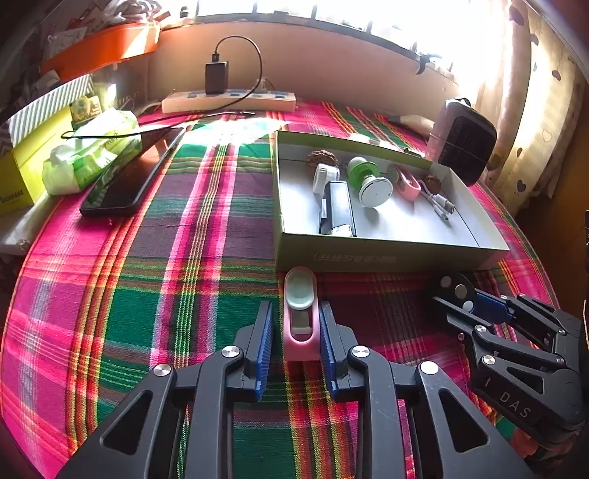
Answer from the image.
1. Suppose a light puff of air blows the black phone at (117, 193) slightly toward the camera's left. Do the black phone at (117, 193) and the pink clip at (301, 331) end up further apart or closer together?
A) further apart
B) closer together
A
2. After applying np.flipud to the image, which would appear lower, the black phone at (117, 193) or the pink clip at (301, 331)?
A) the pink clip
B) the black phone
B
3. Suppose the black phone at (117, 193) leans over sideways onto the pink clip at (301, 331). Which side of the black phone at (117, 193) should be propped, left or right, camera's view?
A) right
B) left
A
